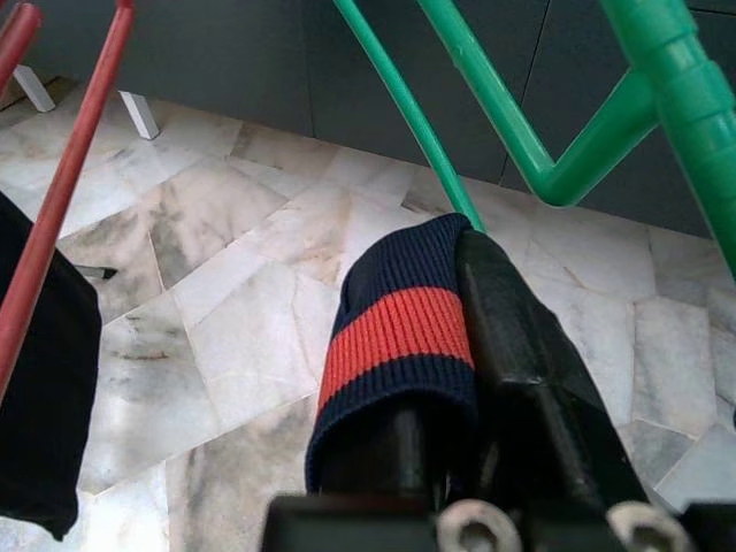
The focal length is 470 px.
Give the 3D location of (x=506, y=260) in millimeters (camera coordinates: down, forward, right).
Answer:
(-2, 78, 23)

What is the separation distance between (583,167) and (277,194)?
3.695ft

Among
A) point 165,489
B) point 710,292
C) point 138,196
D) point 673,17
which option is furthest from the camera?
point 138,196

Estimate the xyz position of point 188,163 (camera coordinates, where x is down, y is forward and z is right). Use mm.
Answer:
(-289, 1257, -495)

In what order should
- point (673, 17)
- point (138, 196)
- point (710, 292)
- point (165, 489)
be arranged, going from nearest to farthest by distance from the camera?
point (673, 17), point (165, 489), point (710, 292), point (138, 196)

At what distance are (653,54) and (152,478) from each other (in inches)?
33.62

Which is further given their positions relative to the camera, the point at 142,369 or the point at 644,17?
the point at 142,369

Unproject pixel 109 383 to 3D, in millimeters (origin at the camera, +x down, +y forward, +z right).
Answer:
(210, 841, -476)

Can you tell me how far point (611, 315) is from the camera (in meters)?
0.92

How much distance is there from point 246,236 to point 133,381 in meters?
0.39

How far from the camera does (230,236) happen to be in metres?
1.07

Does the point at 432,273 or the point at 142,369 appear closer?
the point at 432,273

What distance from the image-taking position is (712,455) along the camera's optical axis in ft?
2.44

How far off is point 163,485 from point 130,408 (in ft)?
0.53

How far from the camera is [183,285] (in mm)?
981

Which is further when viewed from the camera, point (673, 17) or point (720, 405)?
point (720, 405)

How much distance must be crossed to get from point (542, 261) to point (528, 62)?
1.586 feet

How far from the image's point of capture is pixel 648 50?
0.07 m

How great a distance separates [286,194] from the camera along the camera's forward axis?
3.816 ft

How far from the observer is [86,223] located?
1.11m

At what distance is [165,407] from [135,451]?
8.2cm

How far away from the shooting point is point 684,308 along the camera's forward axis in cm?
92.8

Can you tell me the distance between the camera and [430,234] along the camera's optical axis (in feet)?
0.26
